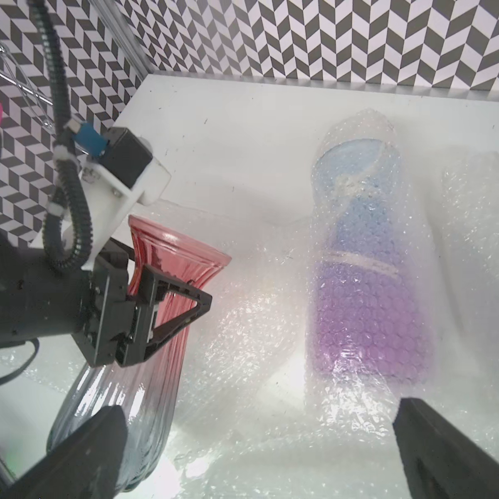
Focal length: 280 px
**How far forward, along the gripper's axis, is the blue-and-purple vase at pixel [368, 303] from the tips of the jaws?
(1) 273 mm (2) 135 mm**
2

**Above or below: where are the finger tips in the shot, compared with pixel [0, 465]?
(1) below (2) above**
2

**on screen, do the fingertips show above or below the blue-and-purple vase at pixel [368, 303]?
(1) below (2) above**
1

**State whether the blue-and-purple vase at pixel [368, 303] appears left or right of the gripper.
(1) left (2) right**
2

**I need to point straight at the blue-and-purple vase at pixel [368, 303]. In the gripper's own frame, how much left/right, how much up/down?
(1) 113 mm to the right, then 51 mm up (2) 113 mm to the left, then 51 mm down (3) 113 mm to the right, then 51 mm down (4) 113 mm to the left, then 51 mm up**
3

